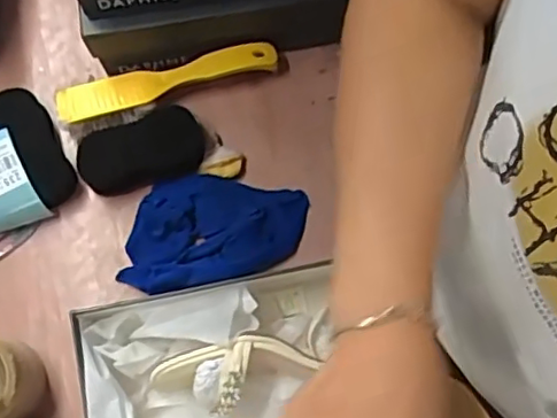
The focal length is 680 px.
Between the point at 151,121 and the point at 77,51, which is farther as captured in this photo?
the point at 77,51

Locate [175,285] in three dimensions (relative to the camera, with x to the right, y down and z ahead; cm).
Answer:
(-10.1, 7.5, 65.2)

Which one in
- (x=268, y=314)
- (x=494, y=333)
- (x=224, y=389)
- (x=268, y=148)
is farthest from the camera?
(x=268, y=148)

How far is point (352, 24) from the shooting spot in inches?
14.68

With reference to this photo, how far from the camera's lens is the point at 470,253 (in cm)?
41.8

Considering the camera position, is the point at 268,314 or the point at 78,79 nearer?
the point at 268,314

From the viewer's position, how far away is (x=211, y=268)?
2.149 ft

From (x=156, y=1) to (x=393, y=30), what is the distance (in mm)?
339

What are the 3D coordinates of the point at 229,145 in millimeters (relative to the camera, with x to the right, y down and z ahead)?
(-52, -66, 718)

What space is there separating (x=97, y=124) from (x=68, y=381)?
0.257 m

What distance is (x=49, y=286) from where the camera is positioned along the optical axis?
2.176ft

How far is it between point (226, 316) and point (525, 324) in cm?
27.7

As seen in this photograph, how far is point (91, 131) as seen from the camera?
27.13 inches

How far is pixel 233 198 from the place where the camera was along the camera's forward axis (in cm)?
67.4

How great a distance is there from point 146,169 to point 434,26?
1.233ft

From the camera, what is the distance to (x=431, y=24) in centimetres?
35.2

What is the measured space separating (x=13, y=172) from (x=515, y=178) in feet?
1.613

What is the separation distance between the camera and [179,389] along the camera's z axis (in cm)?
61.2

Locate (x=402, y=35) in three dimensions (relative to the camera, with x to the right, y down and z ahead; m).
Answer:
(0.062, -0.087, 0.352)

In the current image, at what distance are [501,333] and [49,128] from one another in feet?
1.658

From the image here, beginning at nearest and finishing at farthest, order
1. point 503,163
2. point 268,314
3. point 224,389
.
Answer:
point 503,163 → point 224,389 → point 268,314

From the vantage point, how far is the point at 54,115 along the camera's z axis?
0.698m
